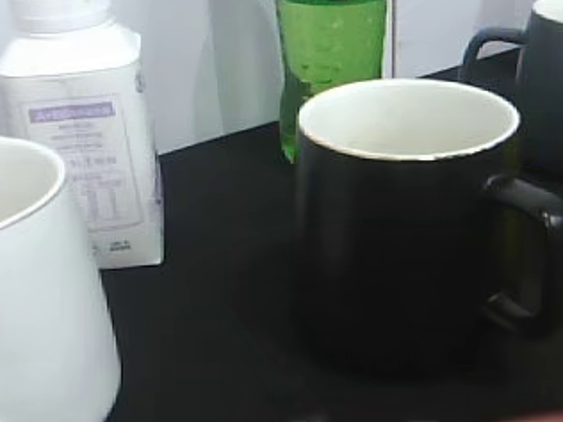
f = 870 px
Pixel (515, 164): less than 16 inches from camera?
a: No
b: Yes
b: Yes
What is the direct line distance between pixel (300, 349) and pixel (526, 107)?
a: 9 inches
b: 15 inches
a: 9 inches
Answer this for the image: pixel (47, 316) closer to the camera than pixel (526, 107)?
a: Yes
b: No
a: Yes
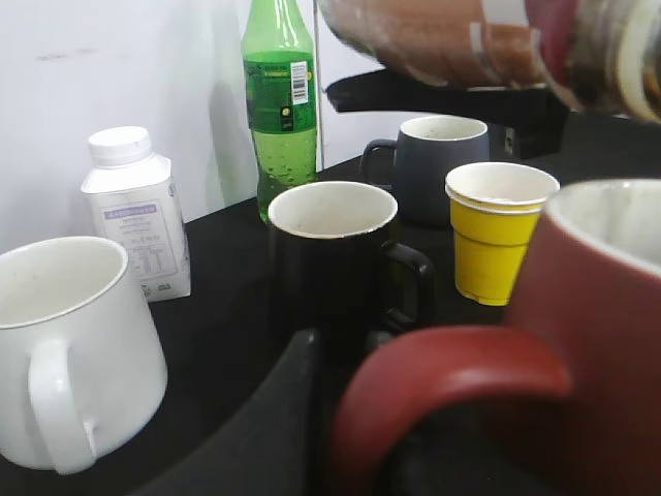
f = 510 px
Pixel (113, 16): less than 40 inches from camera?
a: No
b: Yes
b: Yes
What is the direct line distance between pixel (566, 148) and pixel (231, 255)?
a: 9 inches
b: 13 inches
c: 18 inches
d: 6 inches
c: 18 inches
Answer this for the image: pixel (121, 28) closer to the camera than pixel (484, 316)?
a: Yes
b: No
b: No
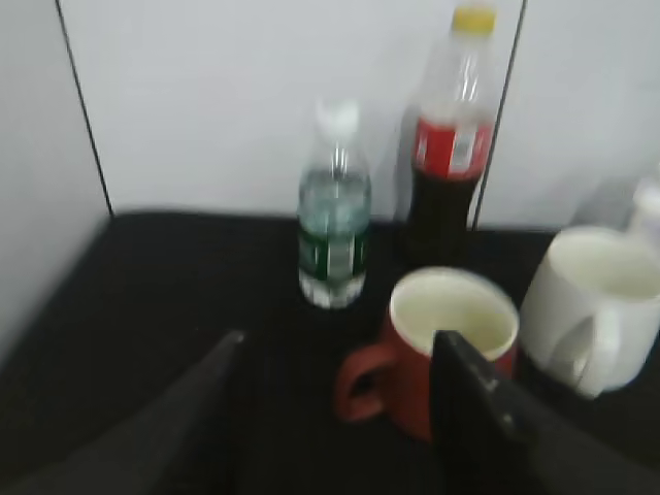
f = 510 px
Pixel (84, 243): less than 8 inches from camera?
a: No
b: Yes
a: No
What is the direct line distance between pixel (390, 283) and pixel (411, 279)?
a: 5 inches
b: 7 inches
a: 5 inches
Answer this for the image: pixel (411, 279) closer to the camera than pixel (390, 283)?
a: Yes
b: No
a: Yes
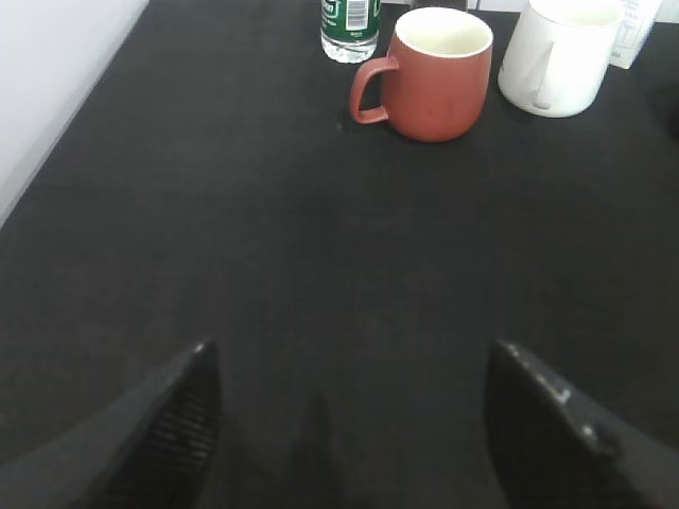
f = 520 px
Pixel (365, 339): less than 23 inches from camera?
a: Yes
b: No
a: Yes
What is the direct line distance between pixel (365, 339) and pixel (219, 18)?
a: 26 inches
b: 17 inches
b: 17 inches
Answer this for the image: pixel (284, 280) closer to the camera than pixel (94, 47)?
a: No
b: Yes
b: Yes
